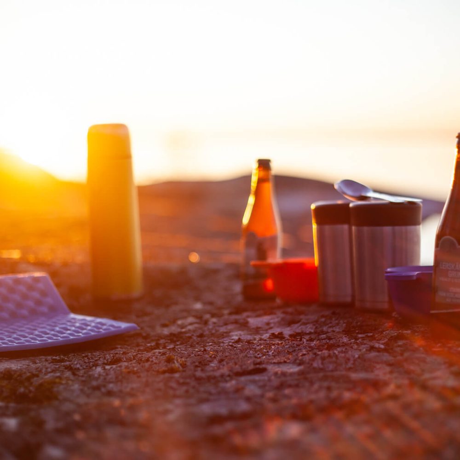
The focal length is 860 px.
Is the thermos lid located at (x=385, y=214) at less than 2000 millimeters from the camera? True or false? True.
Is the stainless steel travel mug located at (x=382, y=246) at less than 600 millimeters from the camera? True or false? False.
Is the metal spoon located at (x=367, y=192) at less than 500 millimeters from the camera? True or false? False.
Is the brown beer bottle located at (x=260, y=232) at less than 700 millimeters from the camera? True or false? False.
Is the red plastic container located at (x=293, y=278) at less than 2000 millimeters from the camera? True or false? True.
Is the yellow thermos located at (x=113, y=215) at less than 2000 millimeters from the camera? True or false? True.
